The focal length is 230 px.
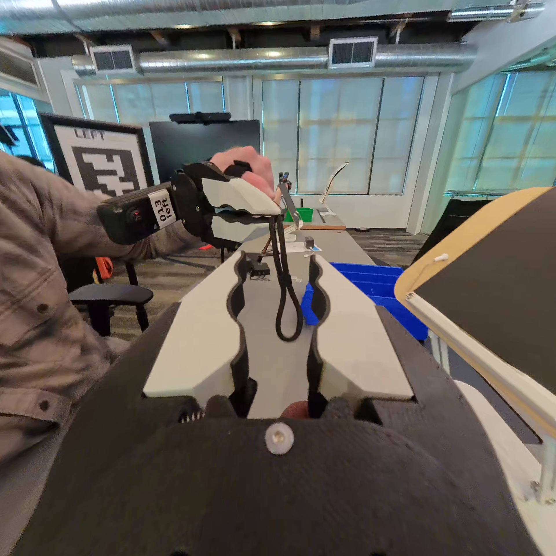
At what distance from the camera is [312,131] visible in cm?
461.2

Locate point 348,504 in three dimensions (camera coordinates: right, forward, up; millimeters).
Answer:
(12, 41, -40)

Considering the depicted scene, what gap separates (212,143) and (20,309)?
3874 mm

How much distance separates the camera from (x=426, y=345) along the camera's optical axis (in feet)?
1.655

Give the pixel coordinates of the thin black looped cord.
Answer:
(285, 288)

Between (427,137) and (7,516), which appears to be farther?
(427,137)

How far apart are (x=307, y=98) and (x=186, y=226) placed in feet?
17.526

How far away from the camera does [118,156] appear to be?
2.306 ft

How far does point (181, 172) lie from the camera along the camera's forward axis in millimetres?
262

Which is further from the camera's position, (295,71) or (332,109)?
(332,109)

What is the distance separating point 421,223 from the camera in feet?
15.747

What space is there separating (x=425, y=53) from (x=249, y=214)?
16.786 feet

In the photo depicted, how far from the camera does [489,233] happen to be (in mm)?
325

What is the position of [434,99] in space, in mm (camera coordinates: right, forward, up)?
(2847, 4242, 3247)

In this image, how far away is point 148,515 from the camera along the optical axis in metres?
0.040

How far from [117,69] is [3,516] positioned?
553.1cm

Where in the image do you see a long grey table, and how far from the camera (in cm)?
(327, 240), 161.2 cm

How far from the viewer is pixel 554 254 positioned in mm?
251
